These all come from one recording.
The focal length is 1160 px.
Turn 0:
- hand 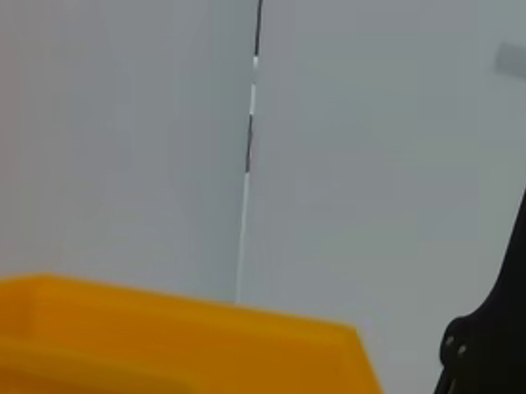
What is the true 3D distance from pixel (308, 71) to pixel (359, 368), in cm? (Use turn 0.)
I get 38.7 cm.

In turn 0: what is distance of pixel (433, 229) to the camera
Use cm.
82.4 cm or so.

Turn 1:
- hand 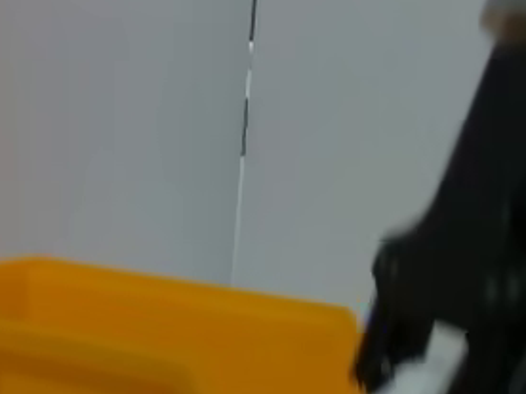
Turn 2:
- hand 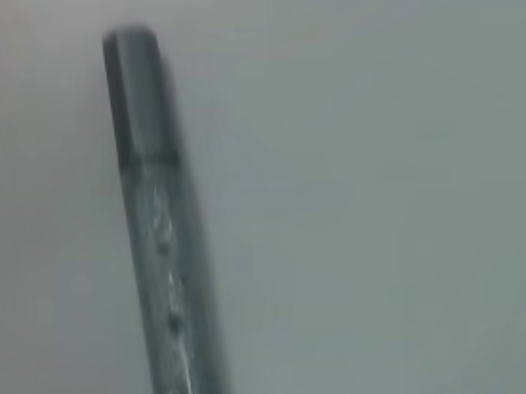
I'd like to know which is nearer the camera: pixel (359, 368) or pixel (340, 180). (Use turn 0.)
That would be pixel (359, 368).

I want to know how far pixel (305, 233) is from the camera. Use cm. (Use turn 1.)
Pixel (305, 233) sits about 85.9 cm away.

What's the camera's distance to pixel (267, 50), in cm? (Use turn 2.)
27.2 cm from the camera.

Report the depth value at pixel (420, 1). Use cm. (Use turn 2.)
It's roughly 27.3 cm from the lens.

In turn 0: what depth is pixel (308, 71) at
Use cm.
About 85.6 cm.

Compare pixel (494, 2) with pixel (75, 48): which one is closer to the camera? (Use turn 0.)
It's pixel (75, 48).

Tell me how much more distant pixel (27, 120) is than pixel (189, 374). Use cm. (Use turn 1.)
Roughly 25.1 cm.

